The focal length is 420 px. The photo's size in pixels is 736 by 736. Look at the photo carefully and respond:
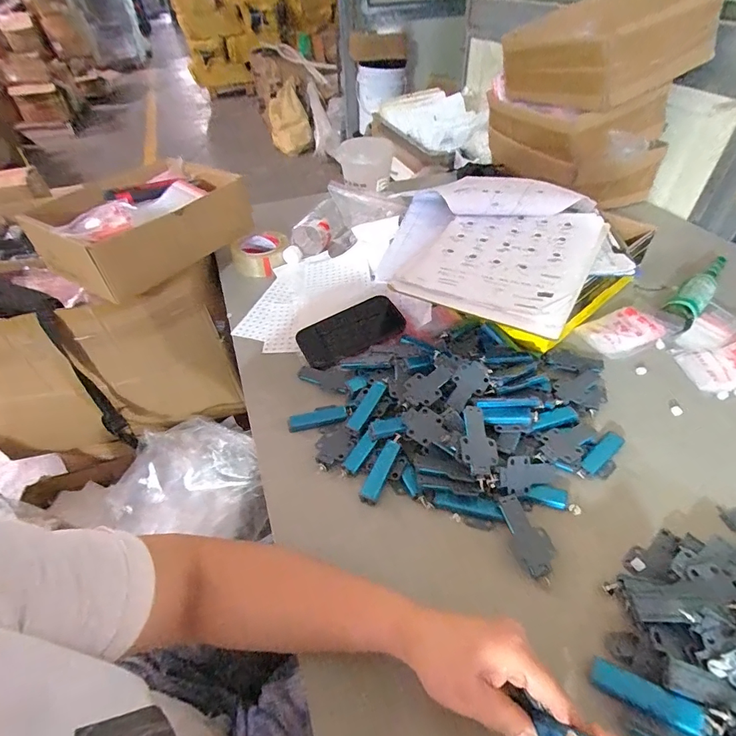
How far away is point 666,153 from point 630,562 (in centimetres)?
95.0

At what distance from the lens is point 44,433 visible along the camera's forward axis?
2.990 feet

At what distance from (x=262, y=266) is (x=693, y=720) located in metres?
0.812

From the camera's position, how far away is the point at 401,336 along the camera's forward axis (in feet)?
2.163

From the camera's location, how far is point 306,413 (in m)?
0.561

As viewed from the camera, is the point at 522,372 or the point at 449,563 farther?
the point at 522,372

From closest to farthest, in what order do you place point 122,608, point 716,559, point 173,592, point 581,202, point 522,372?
point 122,608 → point 173,592 → point 716,559 → point 522,372 → point 581,202

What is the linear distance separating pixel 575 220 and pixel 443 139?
809mm

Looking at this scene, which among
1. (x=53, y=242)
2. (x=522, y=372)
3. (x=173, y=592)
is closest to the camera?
(x=173, y=592)

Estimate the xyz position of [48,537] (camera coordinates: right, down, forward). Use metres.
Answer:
(-0.215, 0.114, 0.282)

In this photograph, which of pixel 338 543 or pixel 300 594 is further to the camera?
pixel 338 543

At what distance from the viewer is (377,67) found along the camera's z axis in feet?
7.899

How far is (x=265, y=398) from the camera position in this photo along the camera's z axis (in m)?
0.585

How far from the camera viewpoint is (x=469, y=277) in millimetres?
582

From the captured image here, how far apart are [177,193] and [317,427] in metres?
0.508

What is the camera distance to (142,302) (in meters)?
0.708

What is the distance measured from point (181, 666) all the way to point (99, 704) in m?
0.261

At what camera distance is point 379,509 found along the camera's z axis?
0.468m

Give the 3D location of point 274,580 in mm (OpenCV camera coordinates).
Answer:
(-81, 183, 362)

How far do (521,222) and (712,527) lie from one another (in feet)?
1.603

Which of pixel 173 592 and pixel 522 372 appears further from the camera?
pixel 522 372

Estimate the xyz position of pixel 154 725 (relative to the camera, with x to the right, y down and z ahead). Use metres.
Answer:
(-0.147, 0.246, 0.289)

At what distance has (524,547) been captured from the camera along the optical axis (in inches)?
16.84
